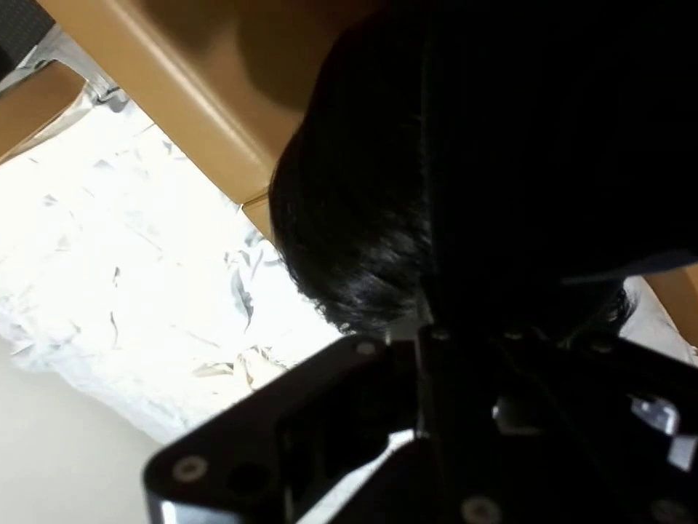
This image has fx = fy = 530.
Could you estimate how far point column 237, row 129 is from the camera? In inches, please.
Approximately 29.6 in.

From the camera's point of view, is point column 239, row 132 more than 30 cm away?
Yes.

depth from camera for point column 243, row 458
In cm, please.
Approximately 8.9 cm.

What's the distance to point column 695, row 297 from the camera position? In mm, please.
Approximately 1196 mm.

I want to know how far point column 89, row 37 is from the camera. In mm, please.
Approximately 714 mm.

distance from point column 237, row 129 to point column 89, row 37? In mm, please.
Approximately 223 mm.

